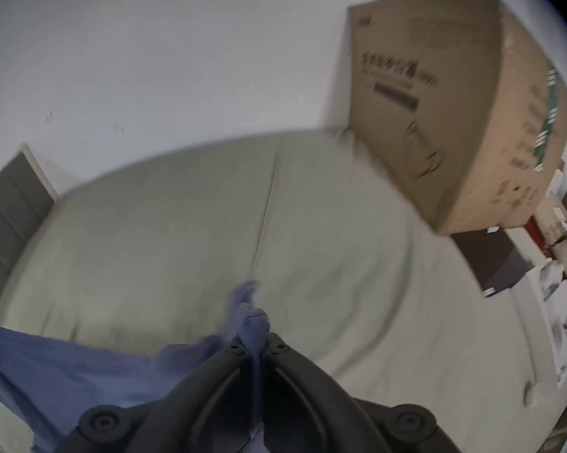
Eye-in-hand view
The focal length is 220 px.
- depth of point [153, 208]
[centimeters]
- 50.2 centimetres
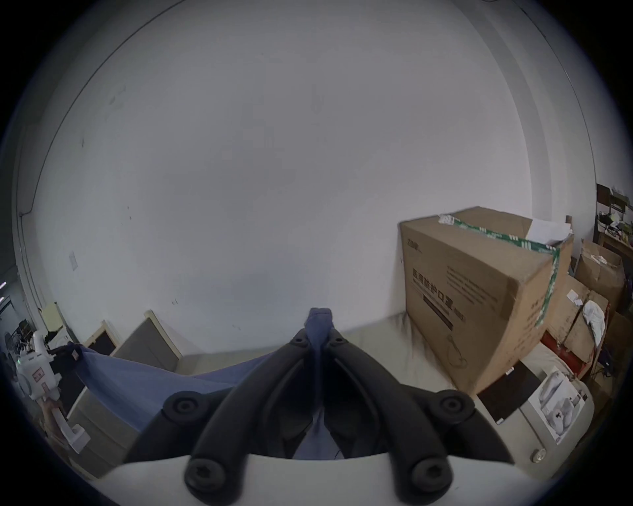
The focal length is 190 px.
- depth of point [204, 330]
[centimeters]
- 90.1 centimetres
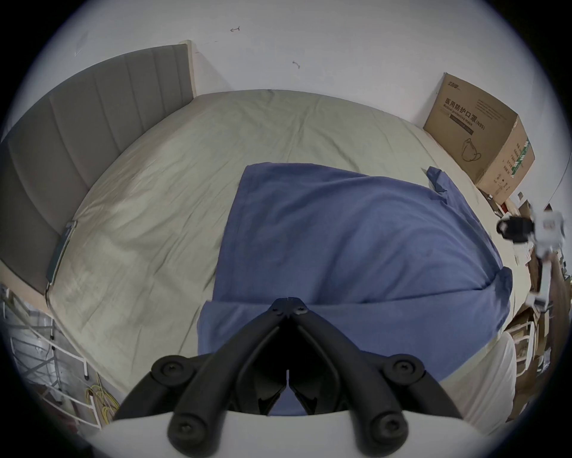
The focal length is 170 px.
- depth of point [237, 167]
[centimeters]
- 28.0 centimetres
